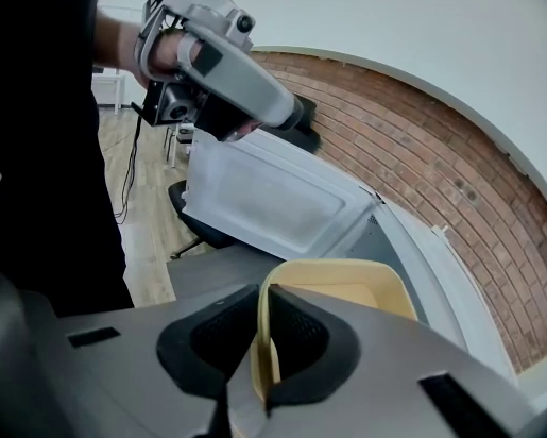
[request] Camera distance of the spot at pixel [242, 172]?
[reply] About 0.268 meters.
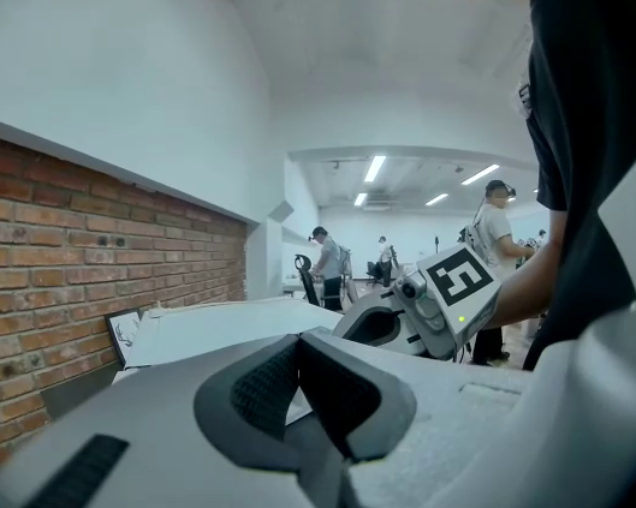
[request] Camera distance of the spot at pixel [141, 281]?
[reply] About 0.517 meters.
